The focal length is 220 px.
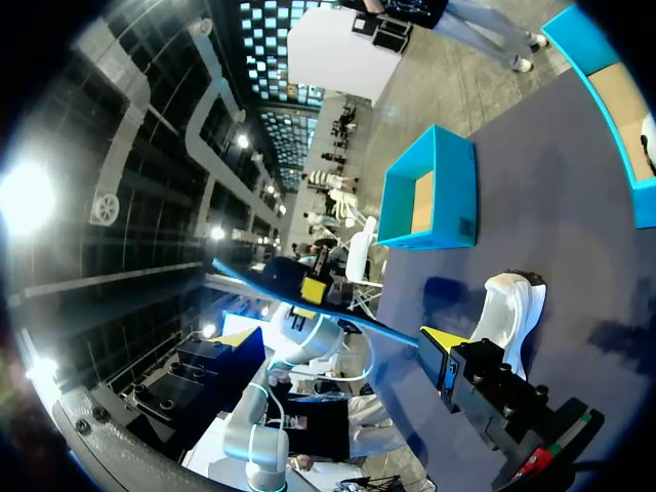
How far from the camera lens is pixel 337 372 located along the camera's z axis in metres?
4.085

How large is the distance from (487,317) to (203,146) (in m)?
6.360

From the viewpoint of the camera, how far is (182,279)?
4963mm

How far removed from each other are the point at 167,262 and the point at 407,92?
6.696 metres

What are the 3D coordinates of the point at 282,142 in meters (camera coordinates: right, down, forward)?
(-2.246, -4.115, 7.194)

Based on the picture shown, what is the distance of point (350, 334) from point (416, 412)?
3.855 m

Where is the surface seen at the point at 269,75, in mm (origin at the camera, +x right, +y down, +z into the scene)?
(-2182, -5293, 4571)

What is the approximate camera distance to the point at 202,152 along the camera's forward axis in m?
4.423

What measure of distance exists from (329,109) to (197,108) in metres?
4.306

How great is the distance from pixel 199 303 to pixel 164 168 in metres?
4.348

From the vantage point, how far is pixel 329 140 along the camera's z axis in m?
6.873

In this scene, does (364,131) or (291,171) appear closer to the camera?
(364,131)

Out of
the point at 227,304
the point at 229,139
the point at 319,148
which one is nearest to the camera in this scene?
the point at 229,139

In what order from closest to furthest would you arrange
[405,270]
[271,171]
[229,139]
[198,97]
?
1. [405,270]
2. [198,97]
3. [229,139]
4. [271,171]

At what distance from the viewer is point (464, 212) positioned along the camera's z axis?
0.453 m

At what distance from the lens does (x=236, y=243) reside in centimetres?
705.2

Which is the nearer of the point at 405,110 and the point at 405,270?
the point at 405,270

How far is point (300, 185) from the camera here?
282.12 inches

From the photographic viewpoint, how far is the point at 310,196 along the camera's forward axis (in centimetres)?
720.2

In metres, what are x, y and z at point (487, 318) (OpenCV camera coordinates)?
(0.248, 0.113, 0.295)

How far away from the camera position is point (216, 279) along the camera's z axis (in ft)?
19.770

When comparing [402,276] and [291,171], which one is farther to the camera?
[291,171]

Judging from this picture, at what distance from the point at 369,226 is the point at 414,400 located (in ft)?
7.200
